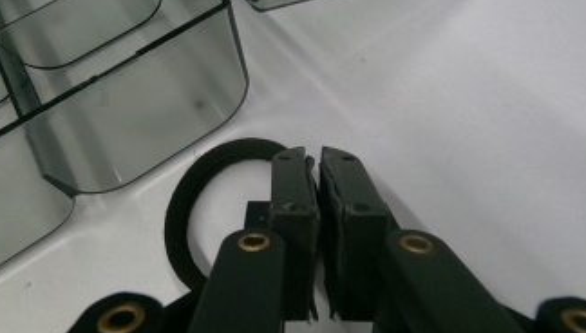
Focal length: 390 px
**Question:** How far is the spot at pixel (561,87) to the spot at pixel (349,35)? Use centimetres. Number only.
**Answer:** 6.9

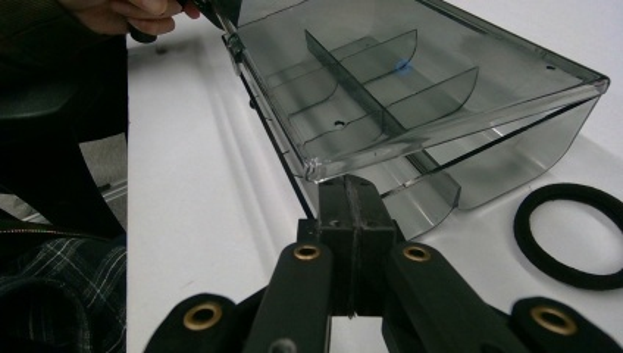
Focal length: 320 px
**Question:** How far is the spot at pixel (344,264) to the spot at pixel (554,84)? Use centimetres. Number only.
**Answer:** 13.0

